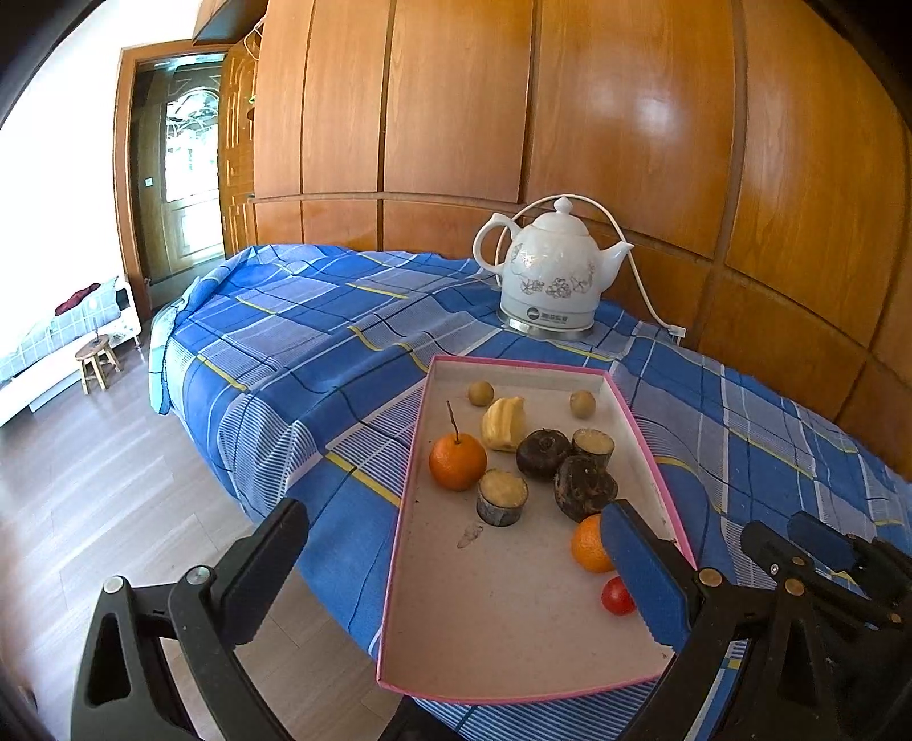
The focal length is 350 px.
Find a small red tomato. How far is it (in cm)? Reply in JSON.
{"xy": [617, 596], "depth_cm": 16.1}
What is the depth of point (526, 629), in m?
0.166
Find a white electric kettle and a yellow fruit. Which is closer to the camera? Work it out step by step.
White electric kettle: at (550, 274), depth ≈ 42.7 cm
Yellow fruit: at (503, 422), depth ≈ 27.9 cm
Compare the depths: 27.9 < 42.7
Closer to the camera: yellow fruit
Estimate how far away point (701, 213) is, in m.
0.409
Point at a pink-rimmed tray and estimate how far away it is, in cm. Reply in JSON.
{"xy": [399, 548], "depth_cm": 18.6}
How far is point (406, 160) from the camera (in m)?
0.675
